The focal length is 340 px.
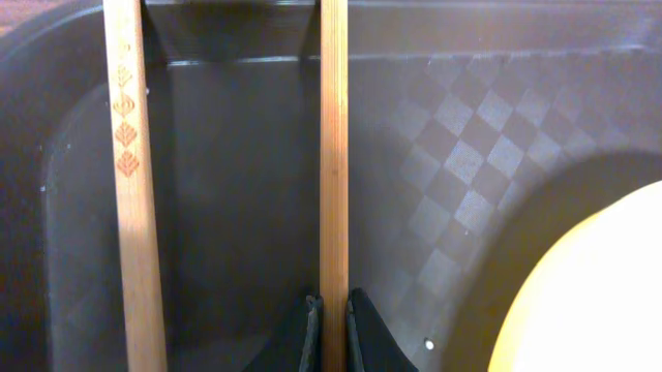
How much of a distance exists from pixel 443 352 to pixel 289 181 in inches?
2.83

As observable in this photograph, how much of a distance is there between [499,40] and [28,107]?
0.15 m

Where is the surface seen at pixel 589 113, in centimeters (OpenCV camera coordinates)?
(10.3, -2.9, 13.4)

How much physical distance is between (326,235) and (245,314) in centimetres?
3.4

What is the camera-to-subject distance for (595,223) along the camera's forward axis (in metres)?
0.11

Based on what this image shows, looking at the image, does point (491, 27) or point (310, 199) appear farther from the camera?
point (491, 27)

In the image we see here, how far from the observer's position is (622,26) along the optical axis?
0.462ft

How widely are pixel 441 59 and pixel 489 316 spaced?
0.297 feet

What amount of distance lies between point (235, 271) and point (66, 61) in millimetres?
70

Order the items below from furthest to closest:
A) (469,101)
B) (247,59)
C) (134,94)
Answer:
(469,101) → (247,59) → (134,94)

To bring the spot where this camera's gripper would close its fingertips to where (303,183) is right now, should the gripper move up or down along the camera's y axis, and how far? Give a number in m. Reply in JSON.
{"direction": "up", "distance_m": 0.035}

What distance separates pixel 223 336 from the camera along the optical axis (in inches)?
3.59

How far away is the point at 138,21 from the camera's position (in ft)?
0.27

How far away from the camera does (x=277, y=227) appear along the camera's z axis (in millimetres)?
99

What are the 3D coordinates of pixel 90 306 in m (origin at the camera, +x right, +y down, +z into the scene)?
(-0.062, 0.031, 0.085)

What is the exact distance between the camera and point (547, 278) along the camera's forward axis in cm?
10.5

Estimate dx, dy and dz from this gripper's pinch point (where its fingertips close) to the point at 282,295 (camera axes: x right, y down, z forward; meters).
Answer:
(-0.014, -0.002, 0.001)

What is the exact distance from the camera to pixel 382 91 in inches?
4.47

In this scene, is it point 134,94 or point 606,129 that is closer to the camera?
point 134,94

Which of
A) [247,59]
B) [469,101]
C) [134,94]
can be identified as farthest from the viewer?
[469,101]

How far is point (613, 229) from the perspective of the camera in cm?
11.1

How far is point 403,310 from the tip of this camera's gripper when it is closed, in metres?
0.03

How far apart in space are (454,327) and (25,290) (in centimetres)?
11.9

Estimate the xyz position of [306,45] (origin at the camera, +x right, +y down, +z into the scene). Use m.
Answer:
(-0.008, -0.043, 0.103)

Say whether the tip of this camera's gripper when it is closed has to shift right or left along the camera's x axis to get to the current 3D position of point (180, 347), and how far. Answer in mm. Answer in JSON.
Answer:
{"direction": "left", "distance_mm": 40}

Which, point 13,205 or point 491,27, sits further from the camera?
point 491,27

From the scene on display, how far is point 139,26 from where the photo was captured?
0.08 m
